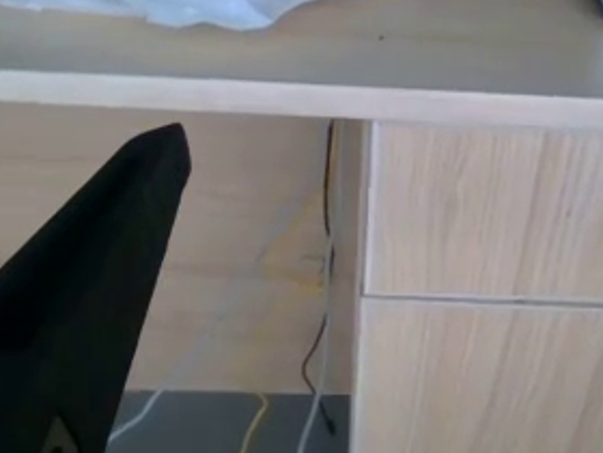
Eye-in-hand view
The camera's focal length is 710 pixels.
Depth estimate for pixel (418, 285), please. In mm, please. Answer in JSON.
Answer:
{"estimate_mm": 419}
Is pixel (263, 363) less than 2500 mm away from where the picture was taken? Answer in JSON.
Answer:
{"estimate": true}
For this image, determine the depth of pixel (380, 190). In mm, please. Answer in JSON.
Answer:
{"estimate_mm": 376}
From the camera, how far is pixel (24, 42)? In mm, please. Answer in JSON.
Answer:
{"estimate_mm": 370}
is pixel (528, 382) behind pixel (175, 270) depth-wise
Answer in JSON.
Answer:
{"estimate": false}
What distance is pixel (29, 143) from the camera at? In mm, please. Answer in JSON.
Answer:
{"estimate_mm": 983}
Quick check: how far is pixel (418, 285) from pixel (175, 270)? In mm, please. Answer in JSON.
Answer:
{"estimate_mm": 735}
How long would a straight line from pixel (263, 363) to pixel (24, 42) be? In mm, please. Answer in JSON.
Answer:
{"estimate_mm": 920}
